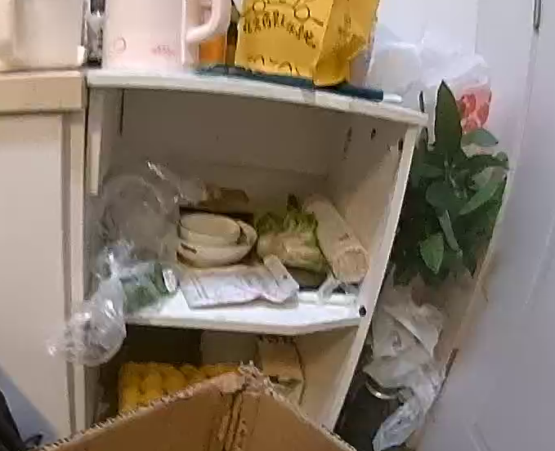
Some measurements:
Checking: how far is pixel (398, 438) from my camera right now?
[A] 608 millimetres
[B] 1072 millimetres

B

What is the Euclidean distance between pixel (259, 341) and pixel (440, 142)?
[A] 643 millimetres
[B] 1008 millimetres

A

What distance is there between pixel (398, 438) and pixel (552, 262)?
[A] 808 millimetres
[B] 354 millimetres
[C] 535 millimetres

C

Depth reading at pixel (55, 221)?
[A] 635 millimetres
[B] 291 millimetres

A

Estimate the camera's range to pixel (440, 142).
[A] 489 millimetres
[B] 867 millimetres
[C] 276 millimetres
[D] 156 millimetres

B

